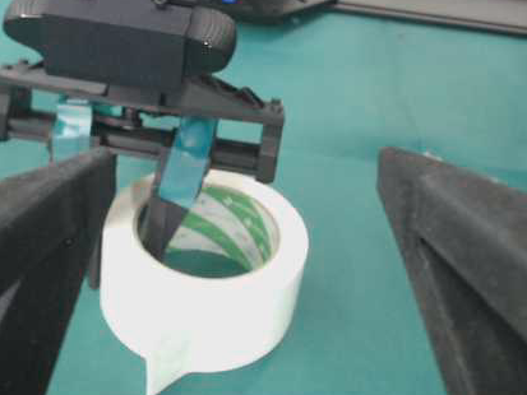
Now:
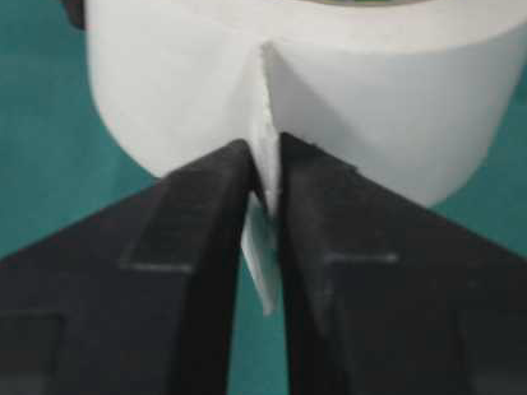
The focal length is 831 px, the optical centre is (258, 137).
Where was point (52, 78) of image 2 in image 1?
hidden
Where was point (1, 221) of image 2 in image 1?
out of view
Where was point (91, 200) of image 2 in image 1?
hidden
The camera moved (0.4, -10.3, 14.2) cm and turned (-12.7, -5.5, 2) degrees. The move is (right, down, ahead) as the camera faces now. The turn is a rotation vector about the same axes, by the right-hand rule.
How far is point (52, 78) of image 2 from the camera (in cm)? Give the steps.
Match in image 1: hidden, so can't triangulate
Depth ≈ 45.5 cm
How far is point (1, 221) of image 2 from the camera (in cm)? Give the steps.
Match in image 1: out of view, so can't triangulate
Depth ≈ 38.6 cm
